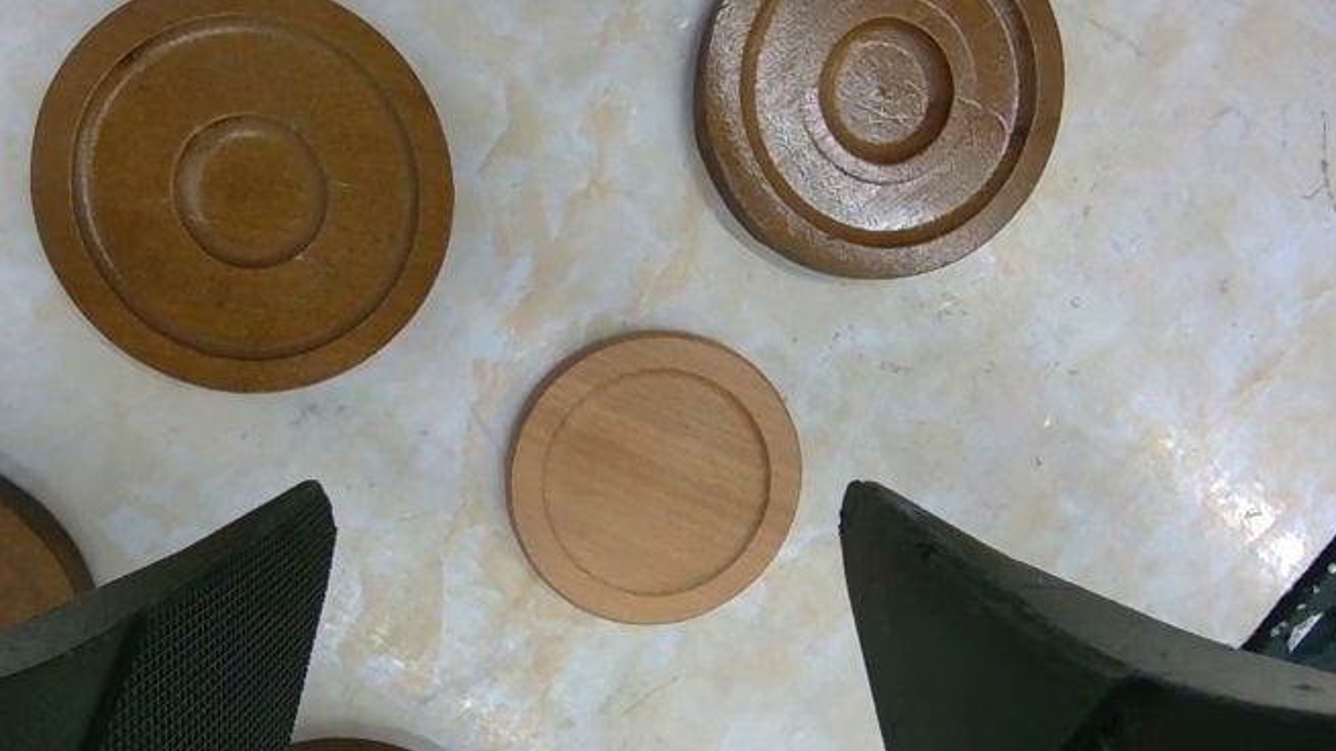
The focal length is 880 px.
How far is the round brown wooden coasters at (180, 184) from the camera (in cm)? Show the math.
True size ≈ 10.8 cm
Endpoints: (33, 184), (451, 184)
Size in pixels = 451 - 33 = 418 px
Depth = focal length · true size / size in pixels = 880 · 10.8 / 418 = 22.7 cm
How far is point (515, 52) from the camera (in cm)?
24.8
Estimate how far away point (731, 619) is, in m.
0.280
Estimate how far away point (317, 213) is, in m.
0.242
